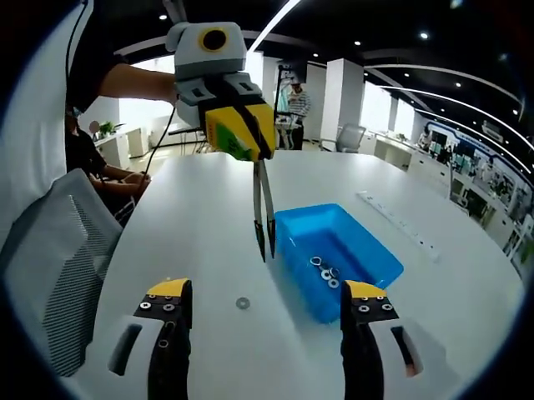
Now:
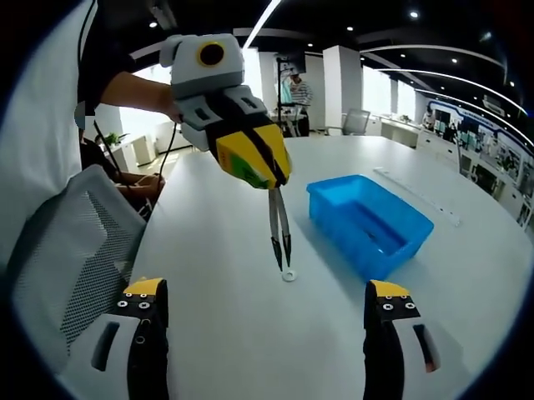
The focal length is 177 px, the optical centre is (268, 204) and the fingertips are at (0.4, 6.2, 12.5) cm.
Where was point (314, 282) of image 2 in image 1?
[267, 314]
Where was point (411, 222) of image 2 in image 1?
[381, 260]
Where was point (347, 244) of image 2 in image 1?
[305, 281]
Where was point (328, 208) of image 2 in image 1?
[292, 241]
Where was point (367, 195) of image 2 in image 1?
[340, 226]
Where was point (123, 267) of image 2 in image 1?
[100, 267]
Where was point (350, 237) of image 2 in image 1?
[308, 276]
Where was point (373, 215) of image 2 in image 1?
[344, 247]
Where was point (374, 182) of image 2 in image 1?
[347, 213]
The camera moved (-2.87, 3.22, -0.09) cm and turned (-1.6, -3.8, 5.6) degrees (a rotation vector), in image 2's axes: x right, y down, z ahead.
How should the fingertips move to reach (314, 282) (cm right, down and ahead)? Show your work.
In image 1: (267, 314)
Lens distortion: too large to triangulate
Depth ≈ 17.4 cm
Right of the camera ≈ 5.0 cm
Down from the camera ≈ 8.6 cm
From the fingertips = (right, down, depth) - fingertips = (5.0, 8.6, 17.4) - (0.4, 6.2, 12.5) = (4.6, 2.4, 4.9) cm
Between the fingers? no
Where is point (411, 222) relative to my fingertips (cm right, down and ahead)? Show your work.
In image 1: (381, 260)
Lens distortion: too large to triangulate
Depth ≈ 18.9 cm
Right of the camera ≈ 20.5 cm
Down from the camera ≈ 2.6 cm
From the fingertips = (right, down, depth) - fingertips = (20.5, 2.6, 18.9) - (0.4, 6.2, 12.5) = (20.1, -3.6, 6.4) cm
Between the fingers? no
